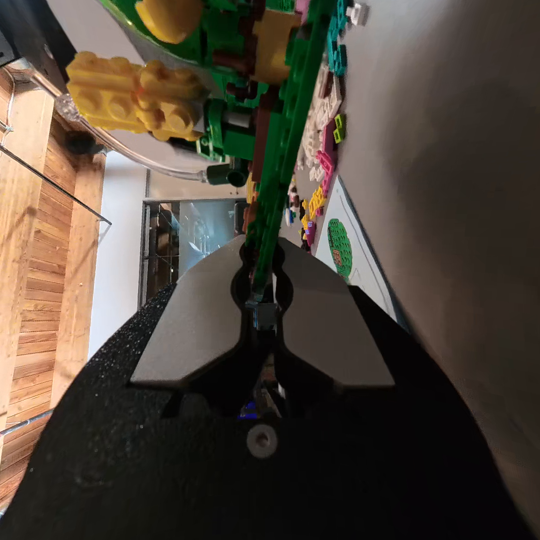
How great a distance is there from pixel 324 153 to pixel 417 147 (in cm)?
9.6

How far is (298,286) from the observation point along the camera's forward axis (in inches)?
3.72

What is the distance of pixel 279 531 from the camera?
0.04 m

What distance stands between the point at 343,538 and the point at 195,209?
14.870 ft

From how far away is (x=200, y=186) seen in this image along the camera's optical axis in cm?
431.2

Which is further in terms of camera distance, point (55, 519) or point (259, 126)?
point (259, 126)

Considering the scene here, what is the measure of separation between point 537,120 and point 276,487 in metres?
0.09

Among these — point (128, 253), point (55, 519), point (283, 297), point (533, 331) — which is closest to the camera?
point (55, 519)

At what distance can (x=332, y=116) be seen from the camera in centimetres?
17.9

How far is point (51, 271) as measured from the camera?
11.338ft

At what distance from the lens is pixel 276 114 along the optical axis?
0.07 m

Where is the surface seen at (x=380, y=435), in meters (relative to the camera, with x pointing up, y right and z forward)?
(-0.032, 0.021, 0.054)

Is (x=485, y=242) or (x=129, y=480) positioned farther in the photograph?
(x=485, y=242)

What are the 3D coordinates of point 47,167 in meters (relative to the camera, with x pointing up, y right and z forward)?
(1.408, -3.012, 3.358)

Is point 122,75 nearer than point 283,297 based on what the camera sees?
Yes

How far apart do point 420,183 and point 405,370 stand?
0.07 metres

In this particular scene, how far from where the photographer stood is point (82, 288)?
371.5 centimetres

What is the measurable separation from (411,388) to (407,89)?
4.35 inches

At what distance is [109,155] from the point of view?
420.0 cm

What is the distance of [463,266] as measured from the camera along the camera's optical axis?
0.08m

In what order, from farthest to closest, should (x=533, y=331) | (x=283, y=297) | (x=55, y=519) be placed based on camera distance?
(x=283, y=297)
(x=533, y=331)
(x=55, y=519)

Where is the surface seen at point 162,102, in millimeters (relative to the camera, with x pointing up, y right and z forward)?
(48, -30, 70)

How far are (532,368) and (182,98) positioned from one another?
11.4cm
